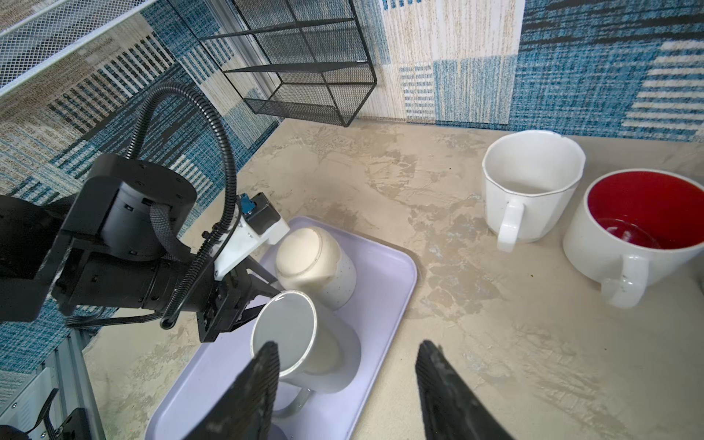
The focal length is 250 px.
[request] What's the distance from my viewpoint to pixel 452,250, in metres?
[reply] That's 0.340m.
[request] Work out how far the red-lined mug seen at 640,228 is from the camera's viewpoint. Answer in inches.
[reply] It's about 10.5in away.
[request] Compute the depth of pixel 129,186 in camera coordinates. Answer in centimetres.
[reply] I'd say 17.9cm.
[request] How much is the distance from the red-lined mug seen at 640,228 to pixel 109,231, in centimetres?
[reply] Approximately 50.3cm.
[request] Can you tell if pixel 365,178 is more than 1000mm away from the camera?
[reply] no
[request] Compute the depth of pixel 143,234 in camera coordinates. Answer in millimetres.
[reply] Its depth is about 197mm.
